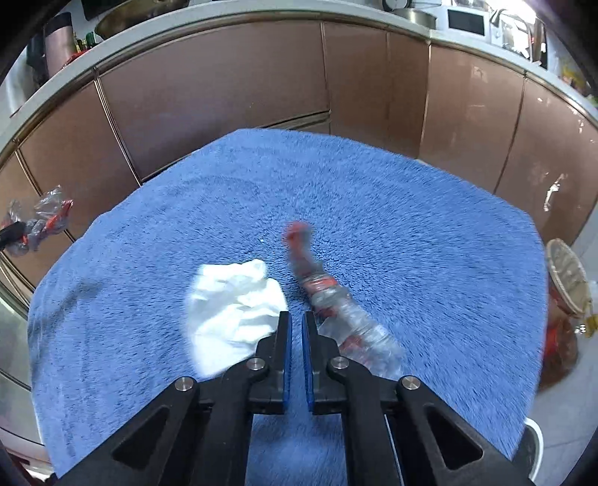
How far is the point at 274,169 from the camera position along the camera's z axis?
0.287 m

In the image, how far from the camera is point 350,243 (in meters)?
0.193

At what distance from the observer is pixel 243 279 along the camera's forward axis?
13.6 centimetres

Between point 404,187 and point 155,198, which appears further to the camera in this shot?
point 155,198

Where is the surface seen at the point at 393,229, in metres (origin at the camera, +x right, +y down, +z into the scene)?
(0.090, -0.028, 0.198)

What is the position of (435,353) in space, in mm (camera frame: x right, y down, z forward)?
(94, 63, 125)

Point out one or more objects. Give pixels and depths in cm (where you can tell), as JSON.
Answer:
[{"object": "wicker basket", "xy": [568, 277]}, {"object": "red cap", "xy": [294, 233]}, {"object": "towel", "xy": [374, 194], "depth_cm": 23.2}, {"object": "crumpled white tissue", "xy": [234, 307], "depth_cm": 13.2}]

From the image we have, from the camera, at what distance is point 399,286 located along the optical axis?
0.161 m

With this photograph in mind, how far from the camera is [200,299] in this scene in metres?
0.131

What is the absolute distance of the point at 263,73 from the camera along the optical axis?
420mm

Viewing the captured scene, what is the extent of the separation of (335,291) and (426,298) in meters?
0.073

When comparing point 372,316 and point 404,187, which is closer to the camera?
point 372,316

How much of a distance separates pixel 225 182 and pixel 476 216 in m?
0.314

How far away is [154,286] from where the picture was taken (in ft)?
0.621

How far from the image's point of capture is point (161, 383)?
0.428 ft

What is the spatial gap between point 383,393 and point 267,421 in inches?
3.41

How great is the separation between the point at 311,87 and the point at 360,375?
68.2 cm

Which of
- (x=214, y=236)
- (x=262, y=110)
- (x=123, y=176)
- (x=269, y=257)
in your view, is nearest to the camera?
(x=269, y=257)
